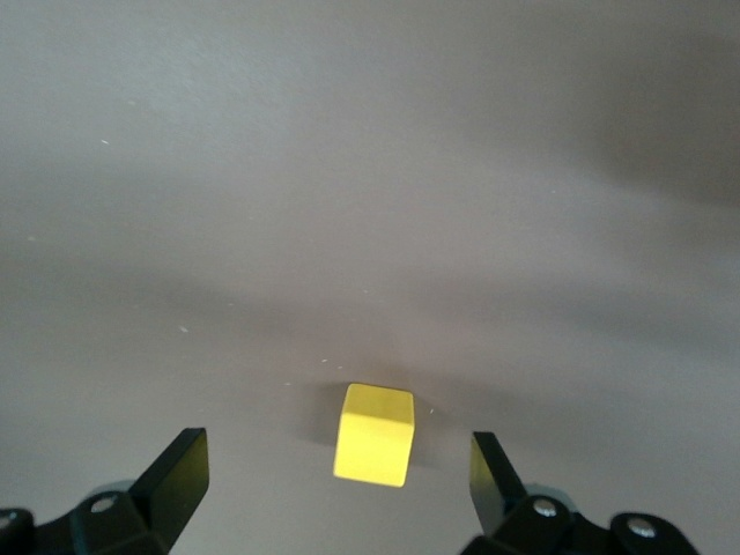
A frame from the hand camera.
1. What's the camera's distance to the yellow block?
Around 298 mm
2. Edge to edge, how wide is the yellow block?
Around 49 mm
